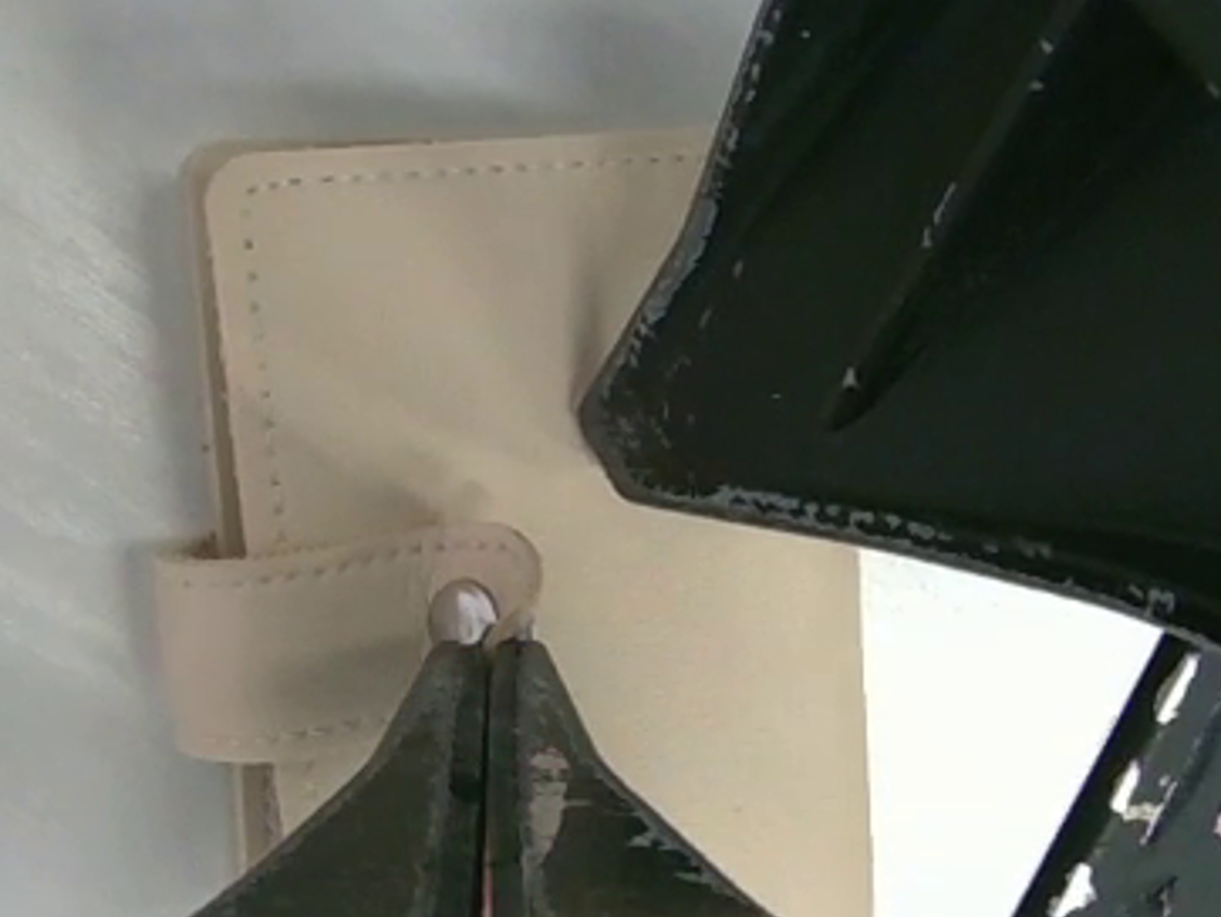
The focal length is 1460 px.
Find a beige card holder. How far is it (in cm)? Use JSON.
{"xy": [430, 268], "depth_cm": 15.1}
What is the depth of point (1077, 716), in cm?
21.0
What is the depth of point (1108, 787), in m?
0.21
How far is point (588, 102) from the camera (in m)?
0.17
